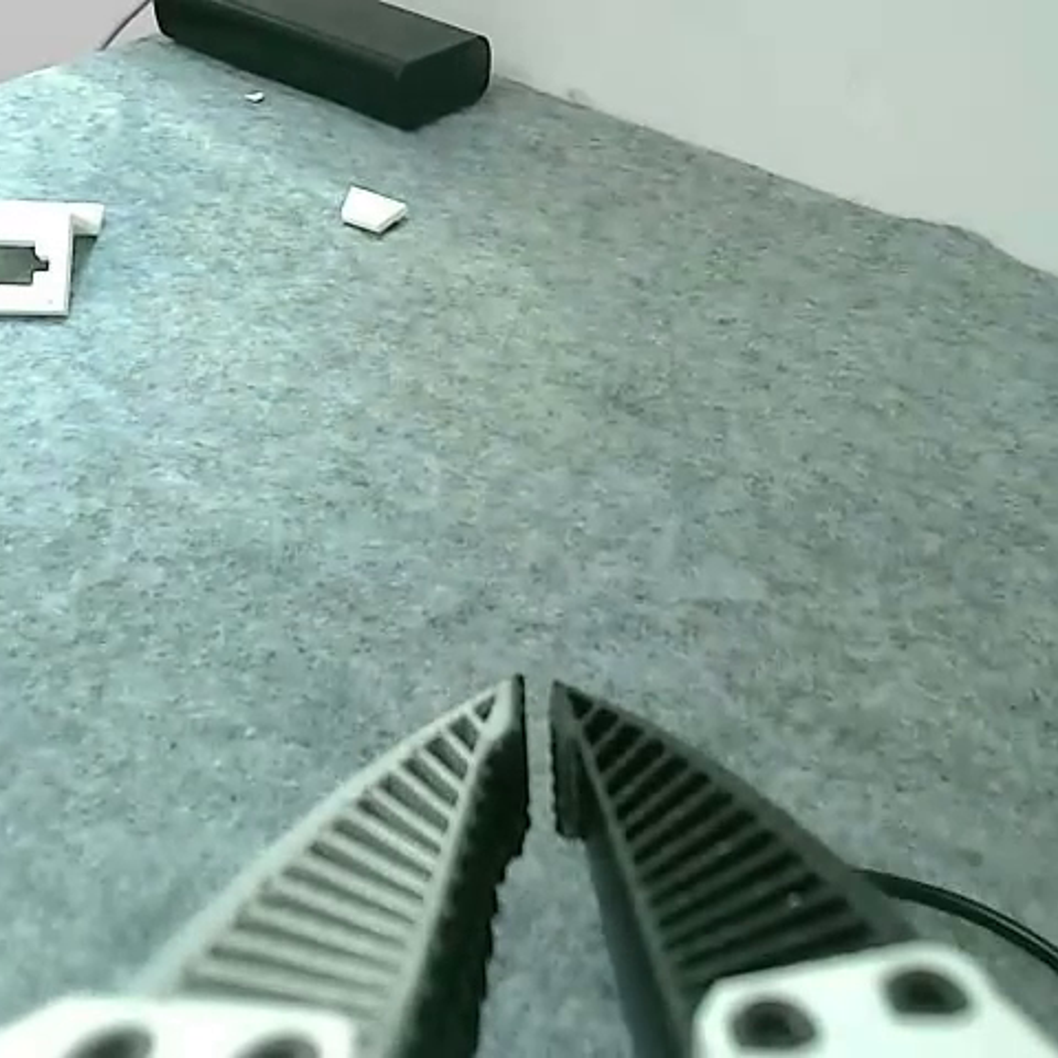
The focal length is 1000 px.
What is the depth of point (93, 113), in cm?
34.4
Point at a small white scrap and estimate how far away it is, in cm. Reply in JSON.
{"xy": [366, 210], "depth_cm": 33.0}
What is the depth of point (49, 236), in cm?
29.0
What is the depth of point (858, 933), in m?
0.08
